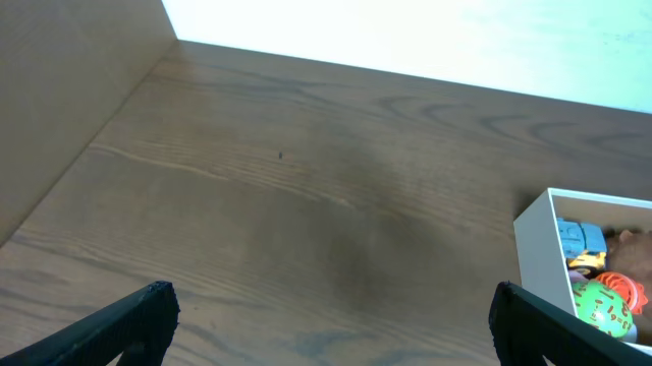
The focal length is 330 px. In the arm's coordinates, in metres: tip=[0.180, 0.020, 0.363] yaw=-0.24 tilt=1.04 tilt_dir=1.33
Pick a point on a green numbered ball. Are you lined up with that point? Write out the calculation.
Green numbered ball: pixel (601, 305)
Spot straight below the gripper: below the picture
Gap right in the picture ~ 0.300 m
Gap up in the picture ~ 0.065 m
Picture right, in the arm's axes = (cos(yaw), sin(yaw)) = (cos(-0.24), sin(-0.24)) = (0.971, -0.238)
Picture up, in the arm's axes = (-sin(yaw), cos(yaw)) = (0.238, 0.971)
Move = gap right * picture right + gap up * picture up = 0.300 * (0.971, -0.238) + 0.065 * (0.238, 0.971) = (0.307, -0.008) m
New position = tip + move = (0.180, 0.020) + (0.307, -0.008) = (0.487, 0.012) m
Length of the move = sqrt(0.307**2 + (-0.008)**2) = 0.307 m
Lined up (within 0.02 m)? 0.307 >= 0.02, so no
